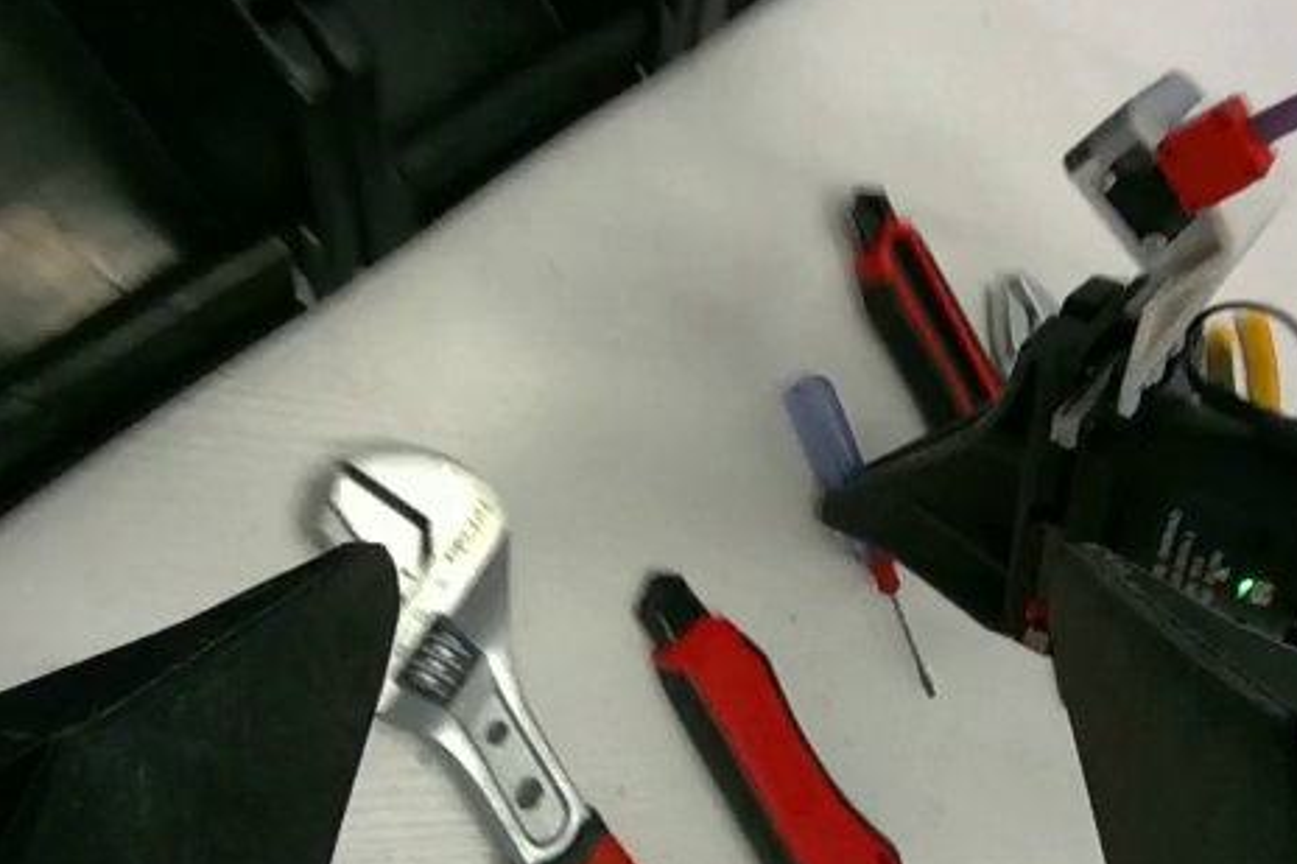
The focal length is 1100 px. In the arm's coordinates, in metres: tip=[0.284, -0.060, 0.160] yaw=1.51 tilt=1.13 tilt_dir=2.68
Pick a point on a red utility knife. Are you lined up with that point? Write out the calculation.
Red utility knife: at (831, 862)
Where the gripper would land if lowered vertically: (330, 564)
Offset right in the image: about 0.158 m
Offset up in the image: about -0.099 m
Image right, in the arm's axes = (cos(yaw), sin(yaw)) = (cos(1.51), sin(1.51)) = (0.061, 0.998)
Image up, in the arm's axes = (-sin(yaw), cos(yaw)) = (-0.998, 0.061)
Move = offset right * image right + offset up * image up = 0.158 * (0.061, 0.998) + (-0.099) * (-0.998, 0.061) = (0.108, 0.152) m
Goal = tip + move = (0.284, -0.060) + (0.108, 0.152) = (0.392, 0.092) m
Distance to move = sqrt(0.108^2 + 0.152^2) = 0.186 m
Lined up (within 0.02 m)? 0.186 >= 0.02, so no
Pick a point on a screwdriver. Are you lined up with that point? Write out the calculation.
Screwdriver: at (814, 404)
Where the gripper would land if lowered vertically: (330, 564)
Offset right in the image: about 0.158 m
Offset up in the image: about 0.053 m
Image right, in the arm's axes = (cos(yaw), sin(yaw)) = (cos(1.51), sin(1.51)) = (0.061, 0.998)
Image up, in the arm's axes = (-sin(yaw), cos(yaw)) = (-0.998, 0.061)
Move = offset right * image right + offset up * image up = 0.158 * (0.061, 0.998) + 0.053 * (-0.998, 0.061) = (-0.043, 0.161) m
Goal = tip + move = (0.284, -0.060) + (-0.043, 0.161) = (0.241, 0.101) m
Distance to move = sqrt((-0.043)^2 + 0.161^2) = 0.167 m
Lined up (within 0.02 m)? 0.167 >= 0.02, so no
